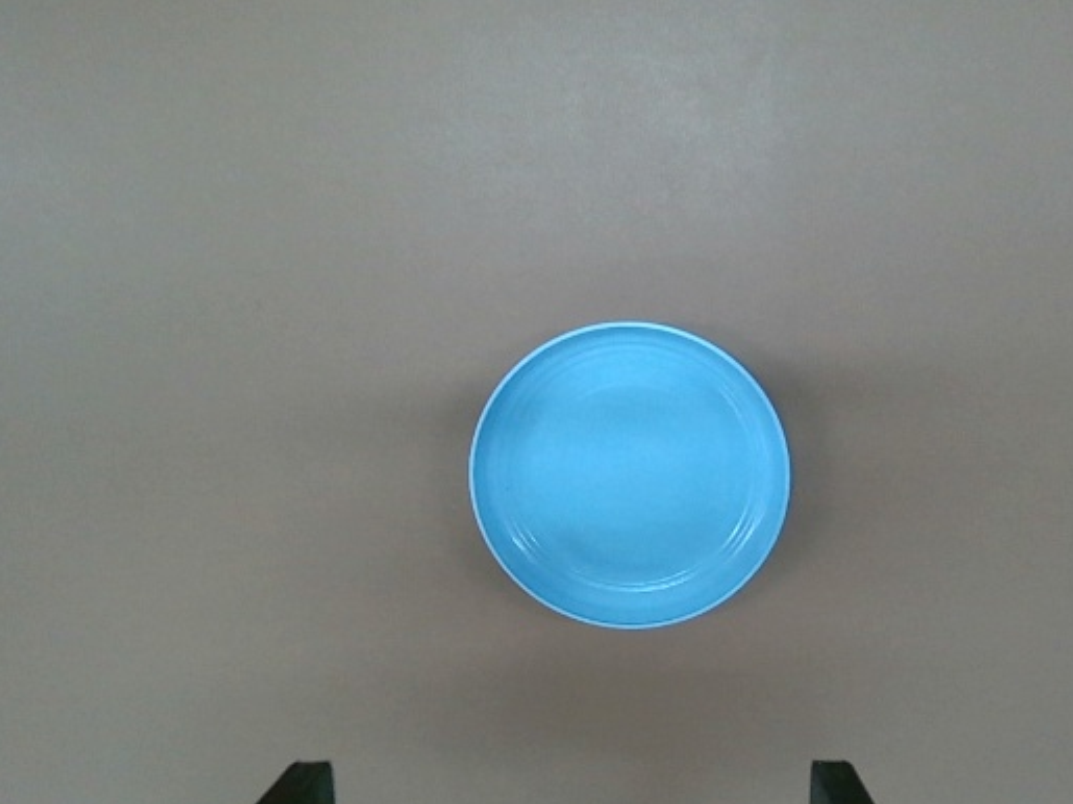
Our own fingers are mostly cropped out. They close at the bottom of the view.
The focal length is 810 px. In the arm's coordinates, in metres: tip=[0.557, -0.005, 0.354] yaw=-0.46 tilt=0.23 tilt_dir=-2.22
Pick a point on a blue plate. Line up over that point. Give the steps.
Blue plate: pixel (630, 459)
Where the gripper would land: (631, 395)
Error right in the picture ≈ -0.001 m
Error up in the picture ≈ -0.041 m
Picture right, in the arm's axes = (cos(yaw), sin(yaw)) = (cos(-0.46), sin(-0.46)) = (0.896, -0.444)
Picture up, in the arm's axes = (-sin(yaw), cos(yaw)) = (0.444, 0.896)
Move = error right × picture right + error up × picture up = -0.001 × (0.896, -0.444) + (-0.041) × (0.444, 0.896) = (-0.019, -0.036) m
New position = tip + move = (0.557, -0.005) + (-0.019, -0.036) = (0.538, -0.041) m
Distance to move = √((-0.019)² + (-0.036)²) = 0.041 m
Lined up before moving (within 0.02 m)? 0.041 ≥ 0.02, so no
